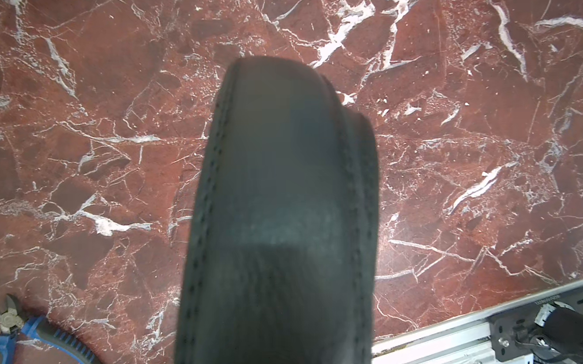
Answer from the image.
Input: Estimate the camera's range to the spot at x=549, y=184. Give it in cm. No need to be exact.
Output: 50 centimeters
Input: Give me the depth of the spot at x=9, y=11. Give it in cm. No need to be exact.
Output: 30 centimeters
Input: How much larger is the depth of the spot at x=485, y=207 than that of the spot at x=108, y=58 (cm)? No need to be exact.
Output: 15 centimeters
Input: Estimate depth: the spot at x=421, y=340. Give it in cm. No need to be exact.
Output: 48 centimeters
Input: Does the spot at x=194, y=72 lie farther from the camera than the spot at x=555, y=301?
Output: no
Input: What distance is there between the spot at x=485, y=207 and the spot at x=9, y=11 (cm)? No need to be exact.
Output: 66 centimeters
Input: Distance, the spot at x=421, y=340 to the spot at x=549, y=184 (cm)? No need to be exact.
Output: 30 centimeters
